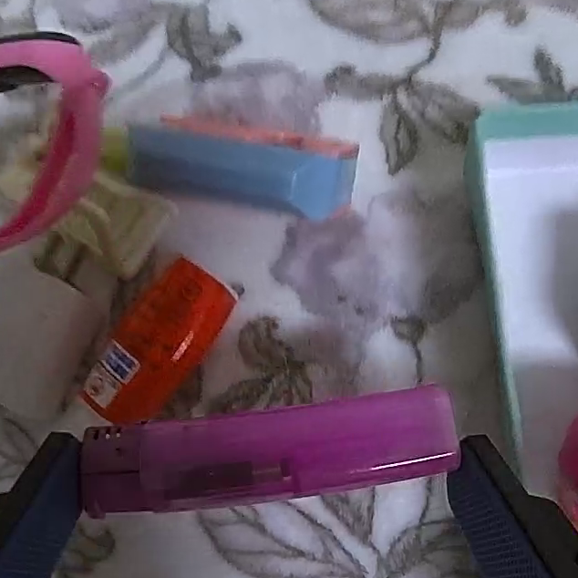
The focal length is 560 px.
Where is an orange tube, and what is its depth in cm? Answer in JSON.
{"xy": [161, 338], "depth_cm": 15.6}
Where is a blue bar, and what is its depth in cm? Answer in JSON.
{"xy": [242, 170], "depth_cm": 15.2}
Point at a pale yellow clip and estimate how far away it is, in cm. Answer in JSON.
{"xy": [114, 220], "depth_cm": 16.6}
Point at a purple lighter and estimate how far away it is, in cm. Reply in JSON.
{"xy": [269, 447], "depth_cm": 11.0}
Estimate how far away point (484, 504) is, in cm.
9.5
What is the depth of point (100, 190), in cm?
16.3
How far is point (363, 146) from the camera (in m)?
0.186
